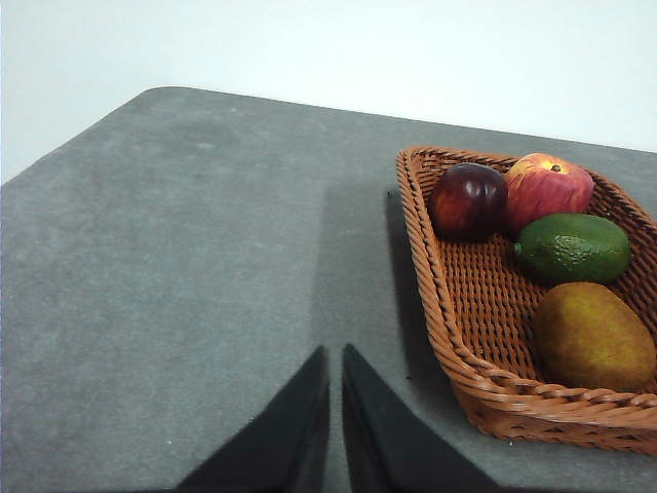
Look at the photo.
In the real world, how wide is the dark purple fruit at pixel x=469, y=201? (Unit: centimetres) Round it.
6
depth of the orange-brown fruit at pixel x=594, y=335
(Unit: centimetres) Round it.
25
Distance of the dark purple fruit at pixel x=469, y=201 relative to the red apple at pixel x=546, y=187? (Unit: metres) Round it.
0.06
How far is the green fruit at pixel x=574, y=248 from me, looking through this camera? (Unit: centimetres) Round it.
33
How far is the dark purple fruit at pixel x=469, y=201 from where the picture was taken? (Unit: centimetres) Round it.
37
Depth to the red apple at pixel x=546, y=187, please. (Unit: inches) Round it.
15
